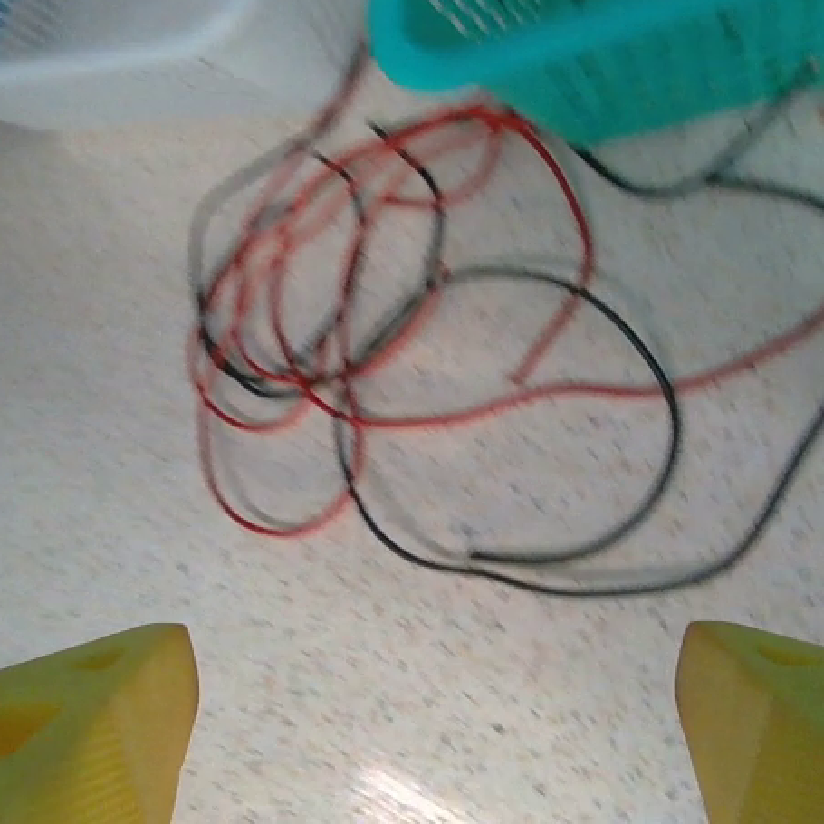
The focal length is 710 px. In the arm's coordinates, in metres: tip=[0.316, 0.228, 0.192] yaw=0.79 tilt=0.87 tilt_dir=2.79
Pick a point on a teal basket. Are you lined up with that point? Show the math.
Teal basket: pixel (605, 46)
Spot straight below the gripper: (664, 634)
Gap right in the image: about 0.019 m (as if seen from straight overhead; perspective puts the point's pixel left of the landing spot)
Gap up in the image: about 0.154 m
Image right, in the arm's axes = (cos(yaw), sin(yaw)) = (cos(0.79), sin(0.79)) = (0.704, 0.710)
Image up, in the arm's axes = (-sin(yaw), cos(yaw)) = (-0.710, 0.704)
Move = gap right * image right + gap up * image up = 0.019 * (0.704, 0.710) + 0.154 * (-0.710, 0.704) = (-0.096, 0.122) m
Goal = tip + move = (0.316, 0.228) + (-0.096, 0.122) = (0.220, 0.350) m
Distance to move = sqrt((-0.096)^2 + 0.122^2) = 0.155 m
Lined up (within 0.02 m)? 0.155 >= 0.02, so no
